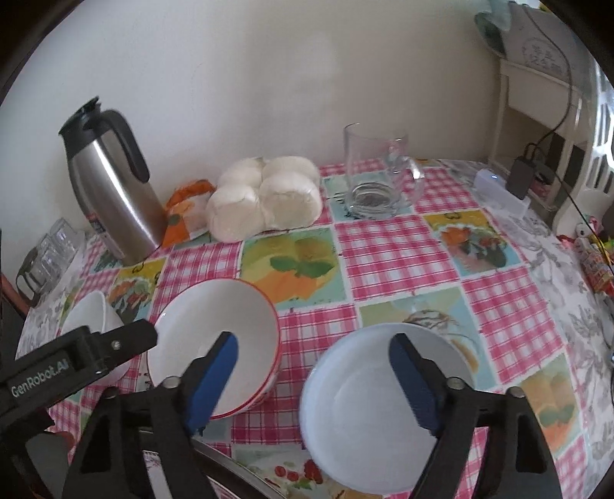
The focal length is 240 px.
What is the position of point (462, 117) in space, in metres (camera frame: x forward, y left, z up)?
(0.368, -0.345, 0.349)

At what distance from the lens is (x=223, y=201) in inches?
10.04

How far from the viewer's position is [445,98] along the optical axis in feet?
1.119

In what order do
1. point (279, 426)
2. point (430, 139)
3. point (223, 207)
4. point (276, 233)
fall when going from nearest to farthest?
point (279, 426) → point (223, 207) → point (276, 233) → point (430, 139)

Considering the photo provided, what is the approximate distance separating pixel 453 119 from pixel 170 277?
2.048 feet

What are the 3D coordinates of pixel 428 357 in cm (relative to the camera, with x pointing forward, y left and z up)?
(14.2, -8.2, -6.1)

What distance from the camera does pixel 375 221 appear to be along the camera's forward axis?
302 mm

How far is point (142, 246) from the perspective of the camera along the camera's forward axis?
0.307 m

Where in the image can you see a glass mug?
(376,177)

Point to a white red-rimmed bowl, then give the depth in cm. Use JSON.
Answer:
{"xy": [207, 330], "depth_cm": 19.7}

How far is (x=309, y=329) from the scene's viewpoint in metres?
0.215

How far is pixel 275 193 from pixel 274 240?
61 mm

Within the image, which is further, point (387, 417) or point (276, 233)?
point (276, 233)

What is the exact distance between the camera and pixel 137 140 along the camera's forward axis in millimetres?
331

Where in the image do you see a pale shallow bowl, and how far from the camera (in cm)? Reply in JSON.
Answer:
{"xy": [368, 434], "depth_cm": 13.1}

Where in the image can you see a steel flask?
(111, 192)

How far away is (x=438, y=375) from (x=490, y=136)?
64.0cm

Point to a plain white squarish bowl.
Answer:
(92, 315)

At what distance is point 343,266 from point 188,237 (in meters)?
0.222

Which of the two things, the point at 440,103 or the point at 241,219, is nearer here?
the point at 241,219

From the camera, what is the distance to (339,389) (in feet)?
0.484

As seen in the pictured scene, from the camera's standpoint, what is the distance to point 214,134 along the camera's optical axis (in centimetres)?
37.2
